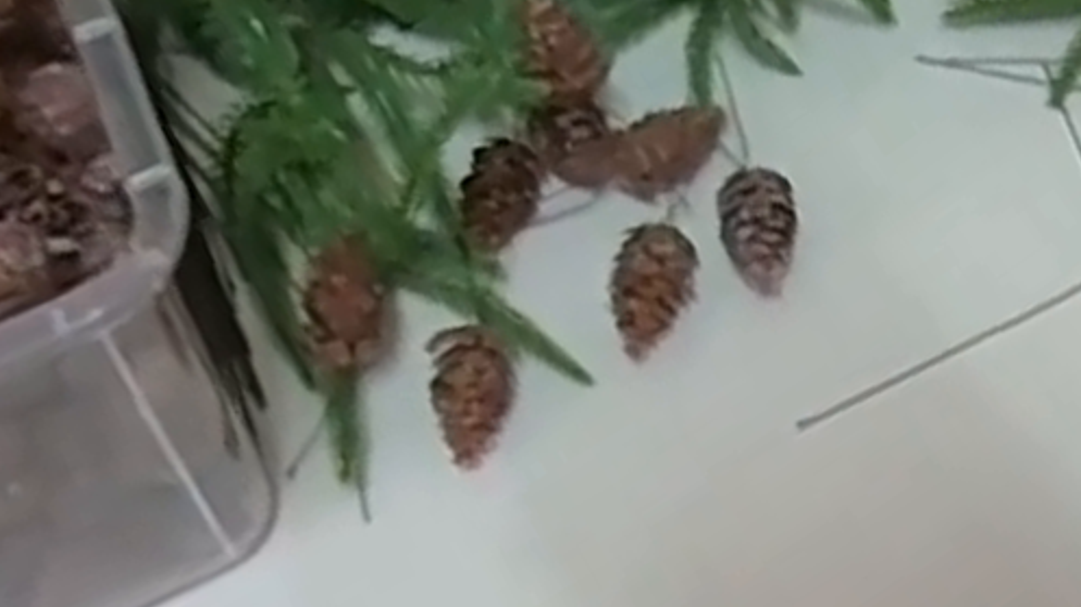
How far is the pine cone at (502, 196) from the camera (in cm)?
45.7
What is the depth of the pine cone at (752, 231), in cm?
44.3
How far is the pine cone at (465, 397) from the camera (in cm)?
42.0
